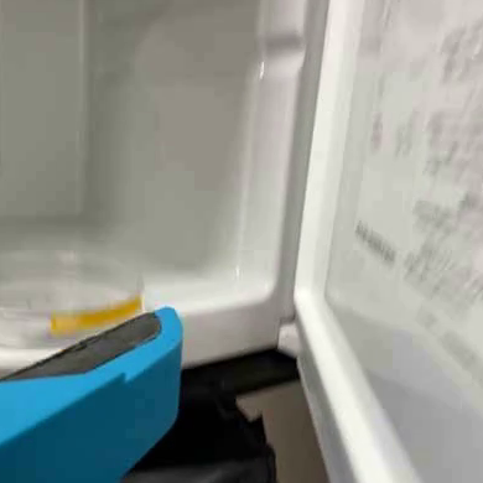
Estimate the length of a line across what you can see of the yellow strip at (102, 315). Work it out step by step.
Real span ≈ 4.1 cm
Endpoints: (51, 327), (142, 306)
Apparent span = √((142 − 51)² + (327 − 306)²) = 93 px
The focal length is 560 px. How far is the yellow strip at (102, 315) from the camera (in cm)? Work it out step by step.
Distance = focal length × real span / apparent span = 560 × 4.1 / 93 = 24.7 cm
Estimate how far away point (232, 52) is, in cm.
34.3
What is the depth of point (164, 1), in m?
0.401
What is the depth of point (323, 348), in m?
0.228
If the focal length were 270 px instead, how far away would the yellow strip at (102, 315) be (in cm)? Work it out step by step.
Distance = focal length × real span / apparent span = 270 × 4.1 / 93 = 11.9 cm
